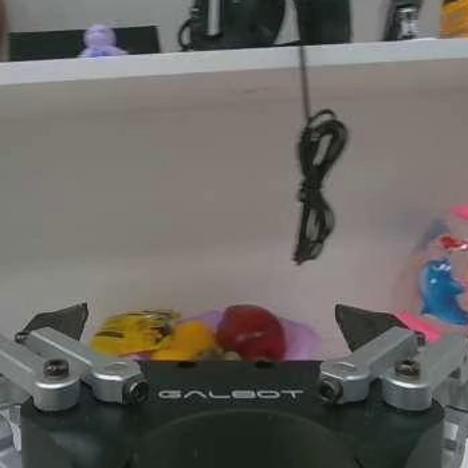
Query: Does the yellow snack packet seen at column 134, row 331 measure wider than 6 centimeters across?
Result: no
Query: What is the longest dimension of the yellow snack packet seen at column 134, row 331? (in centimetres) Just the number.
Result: 8.5
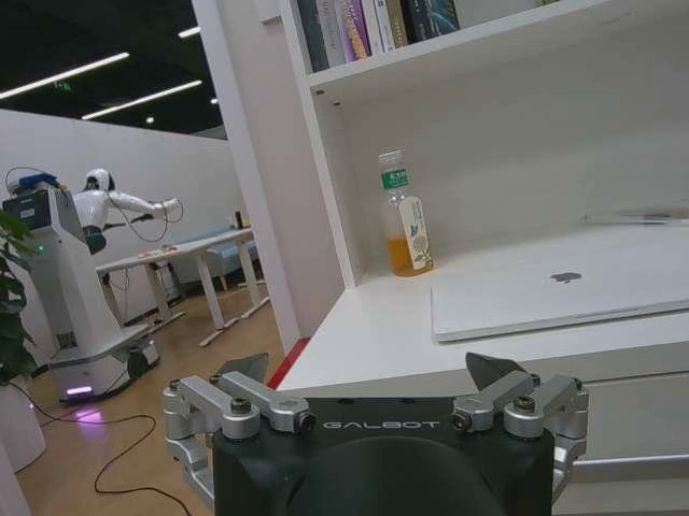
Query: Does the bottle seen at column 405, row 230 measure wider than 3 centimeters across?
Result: yes
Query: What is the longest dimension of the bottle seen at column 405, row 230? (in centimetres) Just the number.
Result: 19.6
